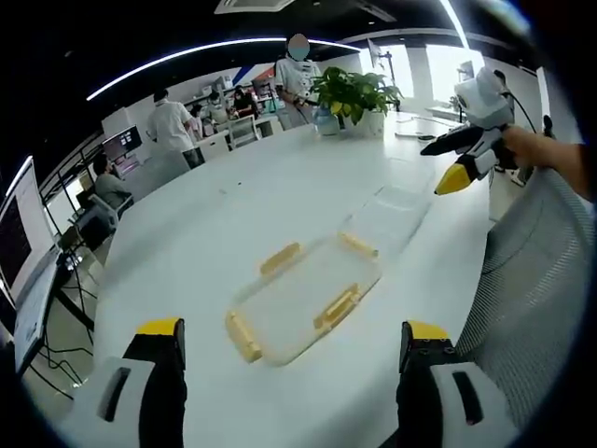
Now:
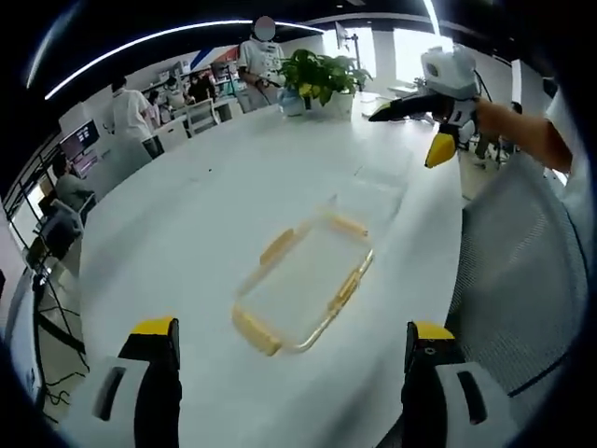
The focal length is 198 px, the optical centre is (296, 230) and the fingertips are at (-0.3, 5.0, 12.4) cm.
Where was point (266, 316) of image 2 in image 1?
[256, 324]
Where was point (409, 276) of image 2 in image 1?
[418, 299]
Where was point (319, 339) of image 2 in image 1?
[302, 355]
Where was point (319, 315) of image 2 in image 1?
[307, 331]
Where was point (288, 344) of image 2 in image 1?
[268, 355]
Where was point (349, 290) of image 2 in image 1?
[342, 310]
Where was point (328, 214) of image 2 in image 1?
[340, 232]
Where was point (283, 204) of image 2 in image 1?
[298, 220]
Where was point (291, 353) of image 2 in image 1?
[271, 364]
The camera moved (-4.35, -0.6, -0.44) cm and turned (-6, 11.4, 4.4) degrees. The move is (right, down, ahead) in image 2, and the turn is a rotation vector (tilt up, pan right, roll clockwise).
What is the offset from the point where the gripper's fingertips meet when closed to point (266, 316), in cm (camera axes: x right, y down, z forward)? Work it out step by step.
In image 1: (256, 324)
Lens distortion: small
Without the rotation = (256, 324) rotated by (6, -11.4, -4.4) degrees = (222, 309)
Shift in x = 222 − 266 = -44 px
Pixels from centre = 222 − 296 = -74 px
Depth = (focal length × move right − pixels from centre × move ahead) ÷ shift = (198 × (-4.35) − (-74) × (-0.44)) ÷ (-44) = (-861.3 − 32.56) ÷ (-44) = -893.86 ÷ (-44) = 20.3 cm
Right of the camera ≈ -3.3 cm
Down from the camera ≈ 9.5 cm
From the fingertips = (right, down, depth) − fingertips = (-3.3, 9.5, 20.3) − (-0.3, 5.0, 12.4) = (-3.0, 4.5, 7.9) cm
Would the fingertips close on that exact spot? no
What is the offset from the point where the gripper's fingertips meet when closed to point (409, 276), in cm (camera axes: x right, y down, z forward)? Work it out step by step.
In image 1: (418, 299)
Lens distortion: large, but it mostly cancels out here
Without the rotation = (418, 299) rotated by (6, -11.4, -4.4) degrees = (370, 264)
Shift in x = 370 − 409 = -39 px
Pixels from centre = 370 − 296 = 74 px
Depth = (focal length × move right − pixels from centre × move ahead) ÷ shift = (198 × (-4.35) − 74 × (-0.44)) ÷ (-39) = (-861.3 − (-32.56)) ÷ (-39) = -828.74 ÷ (-39) = 21.2 cm
Right of the camera ≈ 14.0 cm
Down from the camera ≈ 5.7 cm
From the fingertips = (right, down, depth) − fingertips = (14.0, 5.7, 21.2) − (-0.3, 5.0, 12.4) = (14.3, 0.7, 8.8) cm
Would the fingertips close on that exact spot? no
